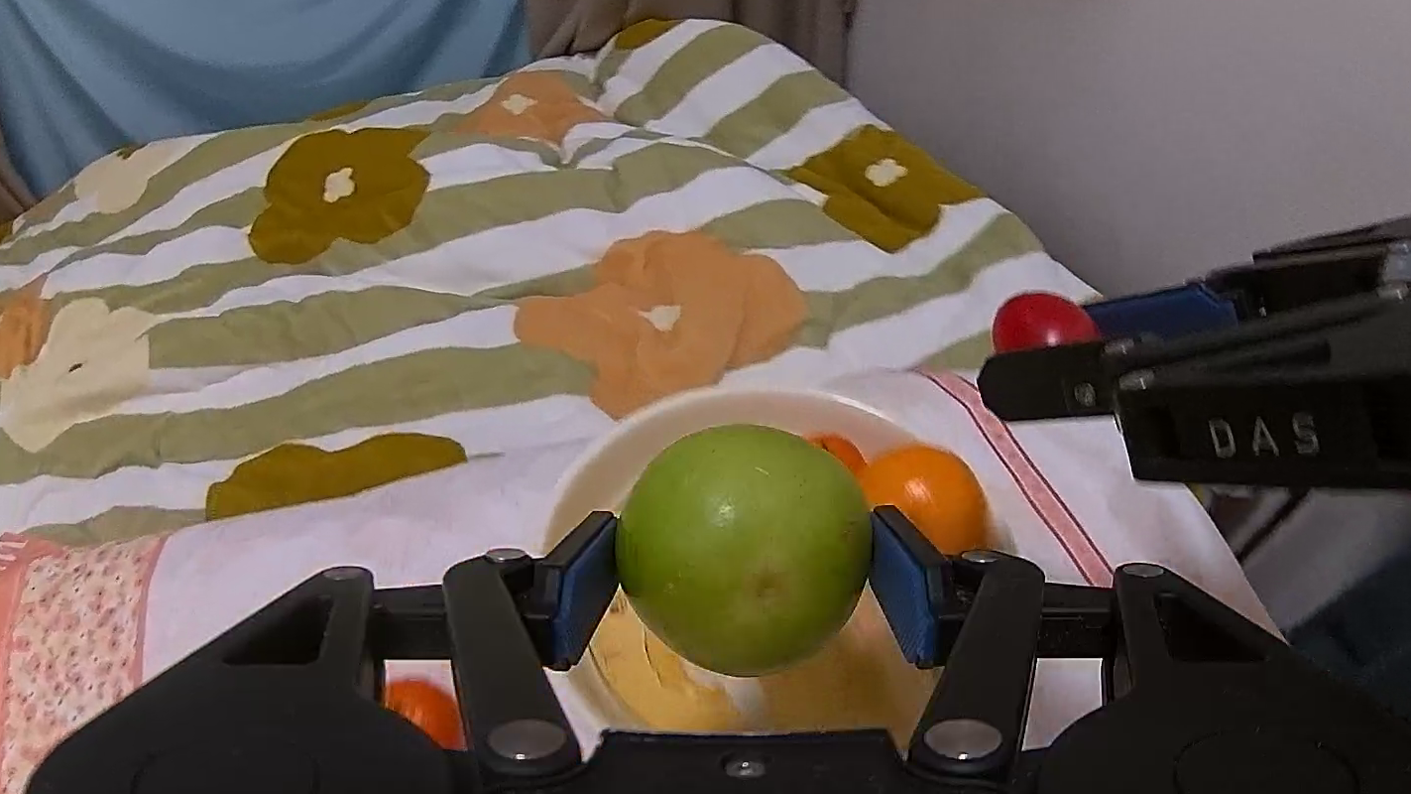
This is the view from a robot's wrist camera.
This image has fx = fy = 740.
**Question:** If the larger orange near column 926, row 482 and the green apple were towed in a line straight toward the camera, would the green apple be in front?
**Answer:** yes

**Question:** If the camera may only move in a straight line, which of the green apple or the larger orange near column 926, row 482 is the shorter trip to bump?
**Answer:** the green apple

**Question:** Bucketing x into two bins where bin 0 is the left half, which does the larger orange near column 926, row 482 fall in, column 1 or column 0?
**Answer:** column 1

